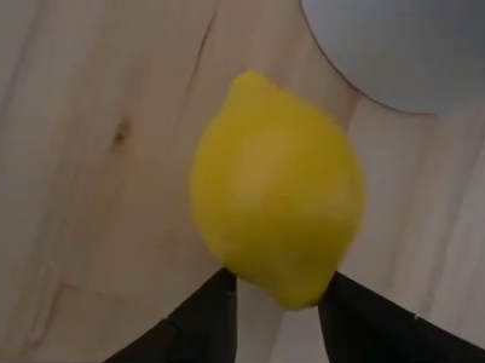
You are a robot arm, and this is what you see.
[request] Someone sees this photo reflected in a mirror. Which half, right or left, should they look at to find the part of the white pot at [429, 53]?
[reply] left
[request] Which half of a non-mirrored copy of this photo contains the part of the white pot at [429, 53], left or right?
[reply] right
